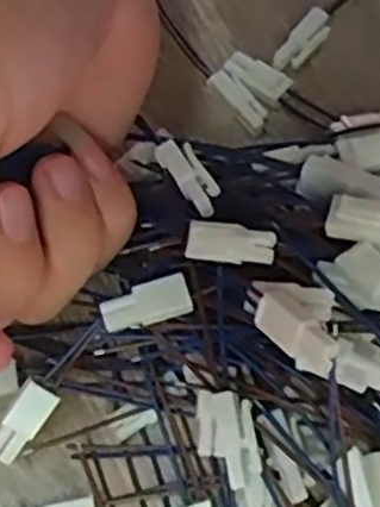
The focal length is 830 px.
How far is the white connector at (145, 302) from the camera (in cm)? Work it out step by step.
Edge pixels: (101, 318), (189, 292)
Real span ~ 2.6 cm
Span in pixels = sqrt((189 - 101)**2 + (318 - 292)**2) = 92 px
Distance from the camera = focal length * real span / span in pixels = 830 * 2.6 / 92 = 23.5 cm
